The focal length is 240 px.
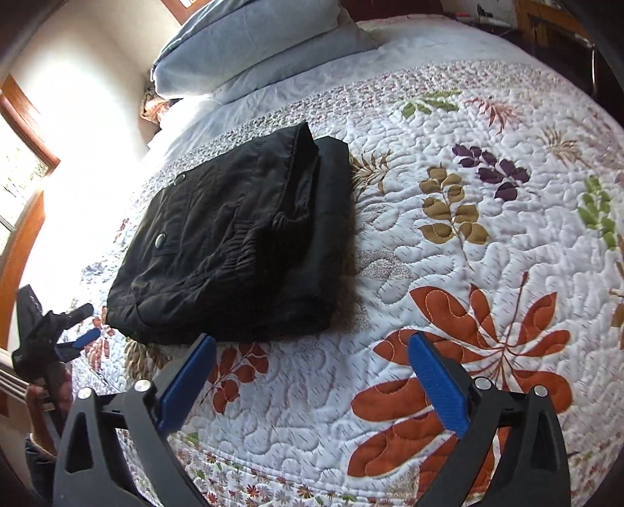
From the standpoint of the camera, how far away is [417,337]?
0.110 meters

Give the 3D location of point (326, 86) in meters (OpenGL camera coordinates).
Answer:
(0.031, 0.401, -0.431)

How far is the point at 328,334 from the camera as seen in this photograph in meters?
0.178

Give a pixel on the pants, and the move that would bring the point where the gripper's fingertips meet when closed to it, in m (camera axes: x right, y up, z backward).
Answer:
(234,242), offset (-0.058, 0.053, -0.039)

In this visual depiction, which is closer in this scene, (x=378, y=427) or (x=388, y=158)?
(x=378, y=427)

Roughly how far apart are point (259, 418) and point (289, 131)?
0.848 feet

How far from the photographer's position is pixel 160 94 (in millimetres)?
709

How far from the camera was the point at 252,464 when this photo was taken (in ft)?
0.481

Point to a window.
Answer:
(20,172)

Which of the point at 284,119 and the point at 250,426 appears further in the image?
the point at 284,119

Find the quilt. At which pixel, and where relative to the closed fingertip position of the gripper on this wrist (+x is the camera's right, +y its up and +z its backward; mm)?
(449, 273), offset (100, 30, -28)

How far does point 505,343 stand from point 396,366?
8.0 cm

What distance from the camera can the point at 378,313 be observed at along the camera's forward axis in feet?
0.556

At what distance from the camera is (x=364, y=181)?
9.34 inches

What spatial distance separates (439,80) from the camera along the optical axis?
0.278 meters

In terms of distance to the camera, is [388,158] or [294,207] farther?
[388,158]

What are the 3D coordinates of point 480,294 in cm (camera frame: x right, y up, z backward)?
(12.0, -2.1, -14.0)

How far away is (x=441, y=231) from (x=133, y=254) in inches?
14.29

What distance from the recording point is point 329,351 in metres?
0.171

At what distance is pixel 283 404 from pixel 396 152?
0.277m
